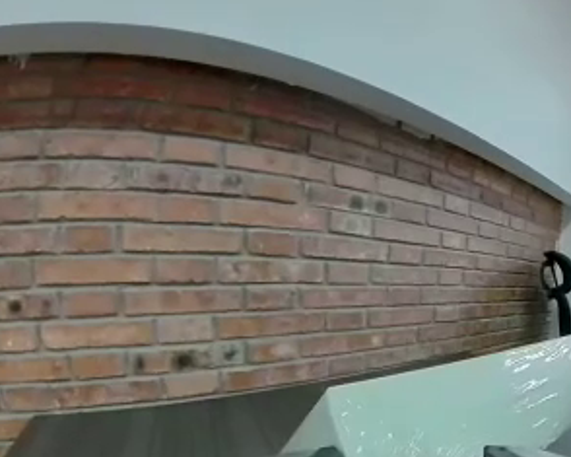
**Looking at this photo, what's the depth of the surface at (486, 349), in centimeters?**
~83.3 centimeters

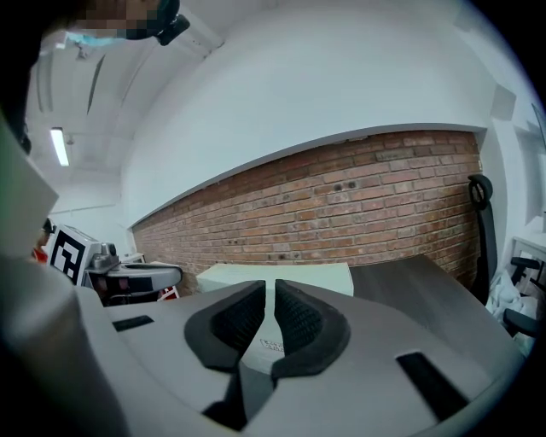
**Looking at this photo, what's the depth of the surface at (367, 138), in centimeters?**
~52.0 centimeters

